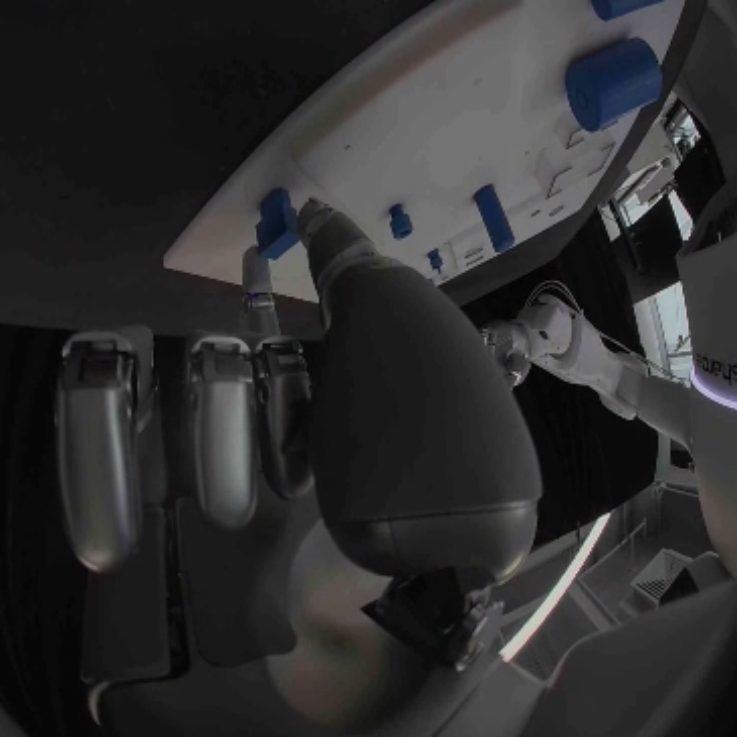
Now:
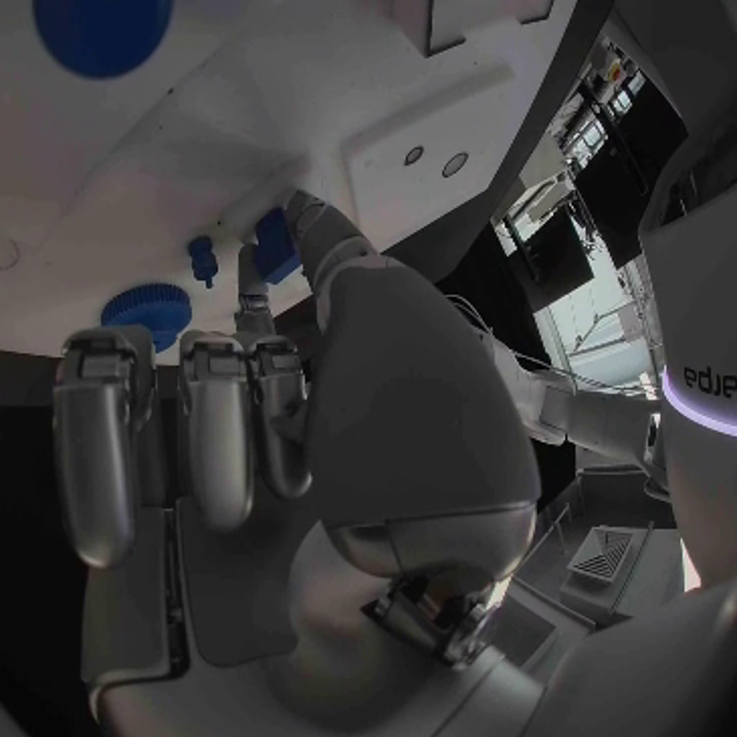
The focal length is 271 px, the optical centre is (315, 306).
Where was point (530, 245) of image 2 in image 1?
[633, 231]
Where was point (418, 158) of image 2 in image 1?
[538, 214]
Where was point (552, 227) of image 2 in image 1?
[655, 214]
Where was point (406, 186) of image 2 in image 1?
[530, 224]
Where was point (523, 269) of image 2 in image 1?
[626, 256]
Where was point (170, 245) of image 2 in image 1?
[425, 254]
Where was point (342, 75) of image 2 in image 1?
[512, 195]
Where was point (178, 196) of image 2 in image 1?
[441, 237]
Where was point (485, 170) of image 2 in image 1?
[577, 205]
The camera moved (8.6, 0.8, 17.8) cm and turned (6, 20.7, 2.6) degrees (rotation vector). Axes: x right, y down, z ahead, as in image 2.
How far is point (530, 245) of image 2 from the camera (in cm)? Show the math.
Match in image 1: (633, 231)
Lens distortion: too large to triangulate
Depth ≈ 134.1 cm
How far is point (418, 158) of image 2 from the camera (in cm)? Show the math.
Match in image 1: (538, 214)
Lens distortion: too large to triangulate
Depth ≈ 15.0 cm
